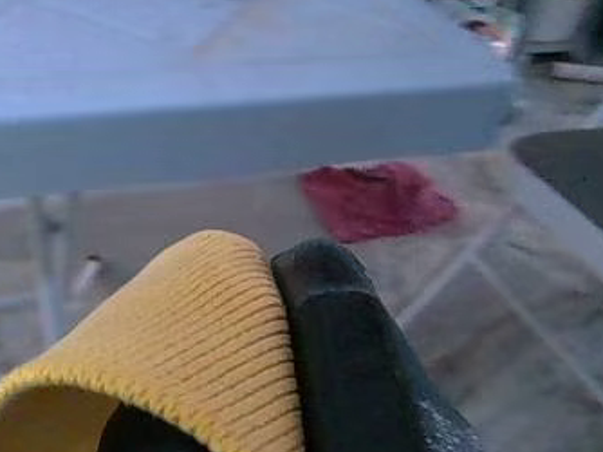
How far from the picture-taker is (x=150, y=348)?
2.44 inches

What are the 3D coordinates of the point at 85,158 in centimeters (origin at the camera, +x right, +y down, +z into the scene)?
(-9.3, -2.9, 30.7)

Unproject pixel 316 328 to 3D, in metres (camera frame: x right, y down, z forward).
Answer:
(0.001, 0.010, 0.073)

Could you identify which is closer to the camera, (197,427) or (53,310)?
(197,427)

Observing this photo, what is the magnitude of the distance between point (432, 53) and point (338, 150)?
0.257ft

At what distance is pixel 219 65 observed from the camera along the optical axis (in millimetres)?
355

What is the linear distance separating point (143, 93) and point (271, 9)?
0.128 m

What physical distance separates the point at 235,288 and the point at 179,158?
26.6 centimetres

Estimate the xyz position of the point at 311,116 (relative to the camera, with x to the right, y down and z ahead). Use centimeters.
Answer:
(0.4, -5.1, 35.3)

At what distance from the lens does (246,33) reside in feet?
1.280

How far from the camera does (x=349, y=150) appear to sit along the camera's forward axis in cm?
37.6

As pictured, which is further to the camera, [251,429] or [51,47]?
[51,47]

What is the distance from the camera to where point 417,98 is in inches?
14.61

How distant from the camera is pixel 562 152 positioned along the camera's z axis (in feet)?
3.342

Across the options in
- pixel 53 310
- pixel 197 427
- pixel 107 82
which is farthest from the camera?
pixel 53 310

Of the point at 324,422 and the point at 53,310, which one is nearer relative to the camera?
the point at 324,422

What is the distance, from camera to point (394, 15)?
44.0 centimetres

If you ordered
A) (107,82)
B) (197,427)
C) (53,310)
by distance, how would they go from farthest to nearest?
(53,310) → (107,82) → (197,427)

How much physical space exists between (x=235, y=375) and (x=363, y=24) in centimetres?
38.3

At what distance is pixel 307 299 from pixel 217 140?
0.267m

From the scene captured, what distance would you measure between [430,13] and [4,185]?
272 mm

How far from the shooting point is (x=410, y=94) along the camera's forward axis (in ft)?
1.211

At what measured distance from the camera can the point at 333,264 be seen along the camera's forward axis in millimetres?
86
